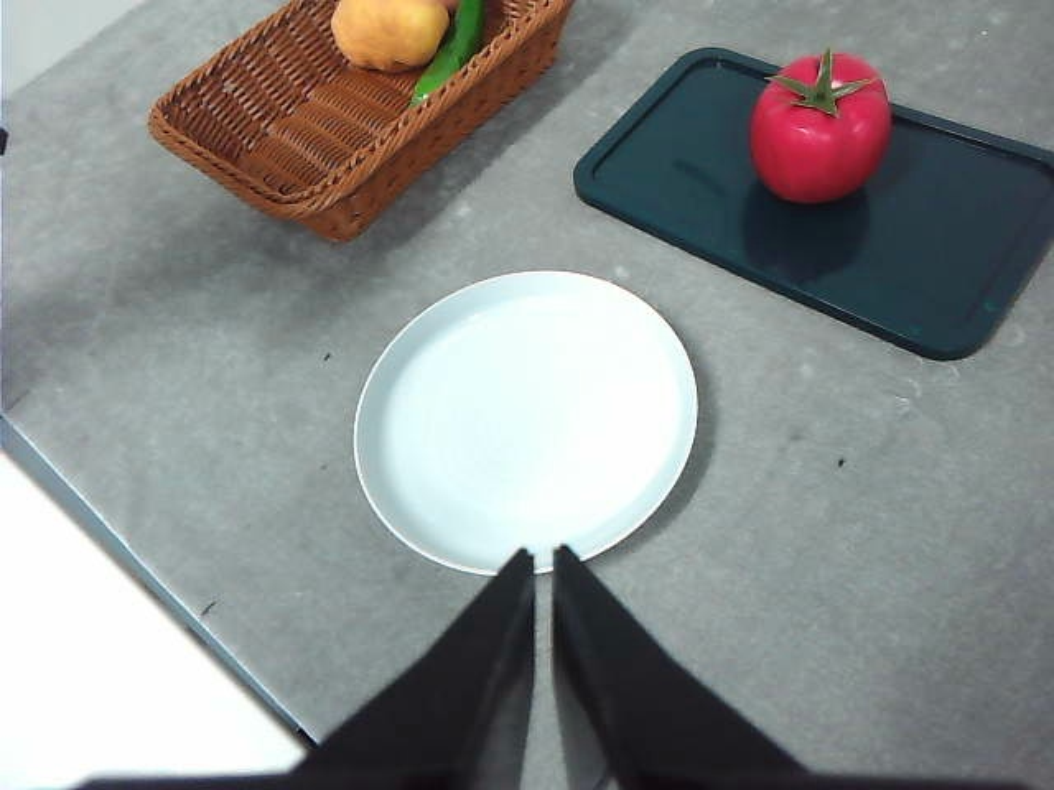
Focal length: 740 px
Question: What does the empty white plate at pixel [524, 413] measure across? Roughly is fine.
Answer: About 0.19 meters across.

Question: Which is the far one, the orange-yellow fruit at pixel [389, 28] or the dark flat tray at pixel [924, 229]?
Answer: The orange-yellow fruit, I'd say.

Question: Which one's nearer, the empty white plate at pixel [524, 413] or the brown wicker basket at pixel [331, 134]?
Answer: The nearer one is the empty white plate.

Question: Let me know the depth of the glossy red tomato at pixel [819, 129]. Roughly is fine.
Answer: I'd say 0.40 meters.

